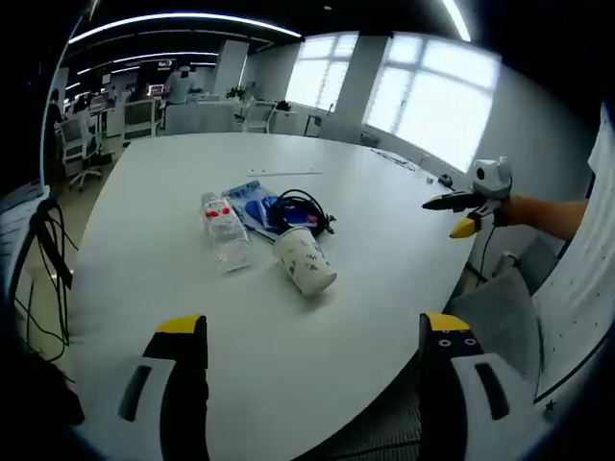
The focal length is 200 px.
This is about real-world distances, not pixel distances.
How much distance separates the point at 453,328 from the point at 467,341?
0.51 inches

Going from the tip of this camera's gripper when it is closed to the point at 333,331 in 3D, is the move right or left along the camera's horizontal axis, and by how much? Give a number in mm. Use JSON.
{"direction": "right", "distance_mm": 30}

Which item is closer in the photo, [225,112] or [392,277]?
[392,277]

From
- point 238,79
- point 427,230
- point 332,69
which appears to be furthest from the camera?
point 238,79

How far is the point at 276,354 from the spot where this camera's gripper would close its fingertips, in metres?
0.128

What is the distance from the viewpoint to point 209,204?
306mm

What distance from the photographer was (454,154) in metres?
1.924

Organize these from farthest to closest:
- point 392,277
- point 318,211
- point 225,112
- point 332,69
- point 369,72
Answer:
point 332,69 > point 369,72 > point 225,112 > point 318,211 > point 392,277

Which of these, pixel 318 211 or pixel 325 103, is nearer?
pixel 318 211

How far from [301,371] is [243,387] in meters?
0.069

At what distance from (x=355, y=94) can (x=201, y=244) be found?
11.133 feet

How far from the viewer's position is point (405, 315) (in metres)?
0.291

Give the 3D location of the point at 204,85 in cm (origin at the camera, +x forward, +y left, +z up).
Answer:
(399.9, 305.1, 399.8)

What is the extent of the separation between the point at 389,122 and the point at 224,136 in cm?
249.5

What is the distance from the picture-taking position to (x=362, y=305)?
0.956ft

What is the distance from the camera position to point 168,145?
640 mm

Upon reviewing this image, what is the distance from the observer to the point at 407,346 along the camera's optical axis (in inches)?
9.52

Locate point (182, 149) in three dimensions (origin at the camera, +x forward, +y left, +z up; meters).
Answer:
(0.629, 0.514, 0.312)

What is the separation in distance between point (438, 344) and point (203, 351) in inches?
4.30

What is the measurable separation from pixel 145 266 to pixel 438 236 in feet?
2.489

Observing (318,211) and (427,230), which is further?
(427,230)

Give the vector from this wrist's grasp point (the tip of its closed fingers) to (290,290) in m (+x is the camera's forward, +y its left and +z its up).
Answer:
(0.159, 0.030, -0.039)

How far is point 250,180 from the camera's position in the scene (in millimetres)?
537

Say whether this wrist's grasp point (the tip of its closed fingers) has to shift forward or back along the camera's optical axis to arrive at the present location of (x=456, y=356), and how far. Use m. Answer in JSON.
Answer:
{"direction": "back", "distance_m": 0.066}

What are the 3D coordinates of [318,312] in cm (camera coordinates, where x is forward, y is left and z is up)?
(26.4, -0.7, -11.6)

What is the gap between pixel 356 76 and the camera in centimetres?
258.5

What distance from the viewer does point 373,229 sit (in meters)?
0.493
